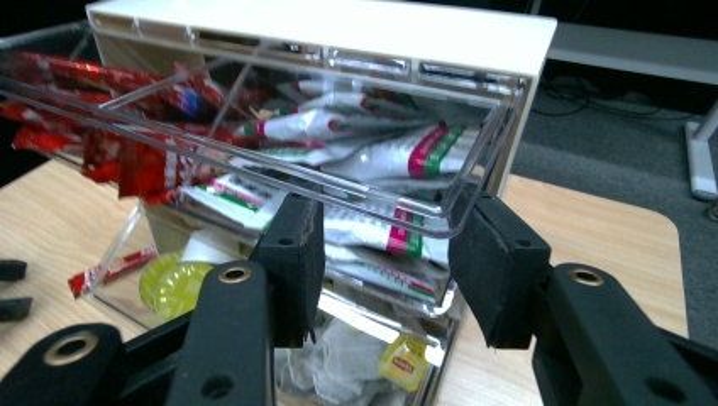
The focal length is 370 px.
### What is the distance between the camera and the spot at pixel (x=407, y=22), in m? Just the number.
0.177

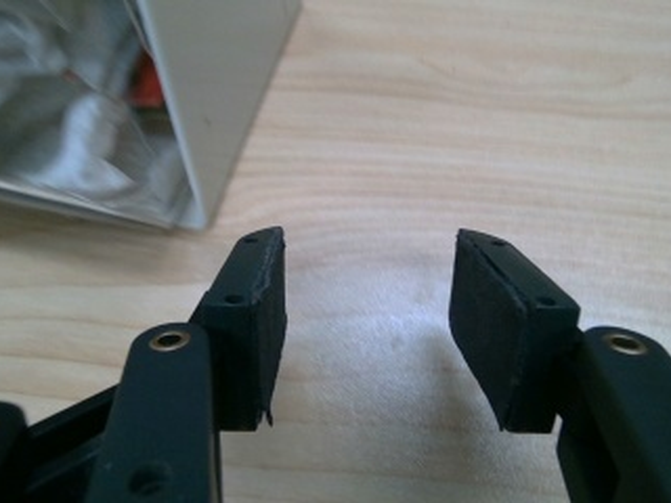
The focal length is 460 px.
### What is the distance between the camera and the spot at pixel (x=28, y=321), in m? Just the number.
0.130

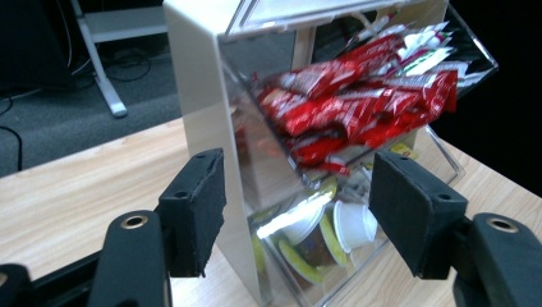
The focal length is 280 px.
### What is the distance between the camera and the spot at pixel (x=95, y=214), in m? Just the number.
0.336

